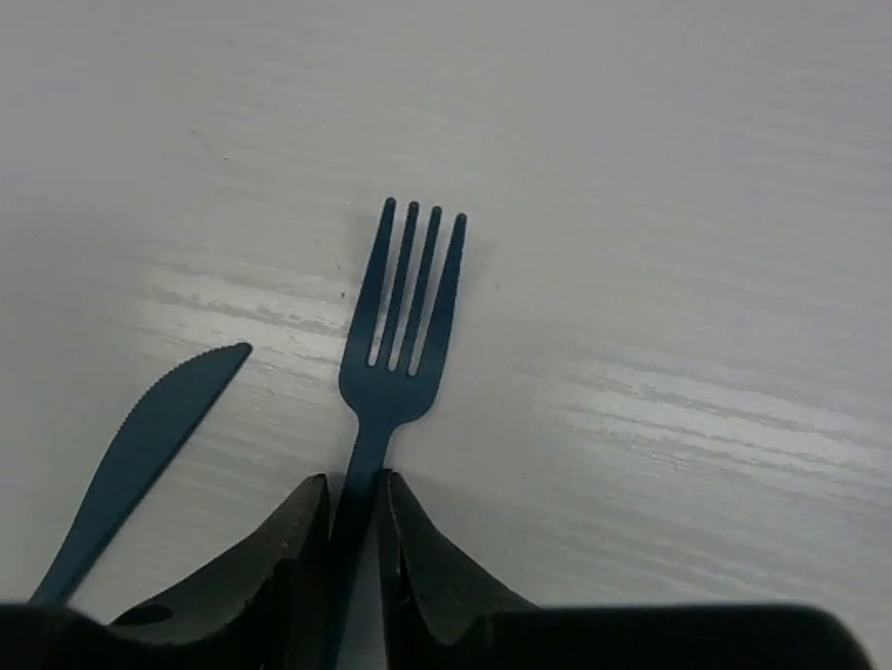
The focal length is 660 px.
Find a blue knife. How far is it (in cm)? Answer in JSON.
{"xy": [161, 423], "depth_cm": 15.5}
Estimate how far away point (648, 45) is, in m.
0.143
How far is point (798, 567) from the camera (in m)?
0.142
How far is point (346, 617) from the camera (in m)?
0.152
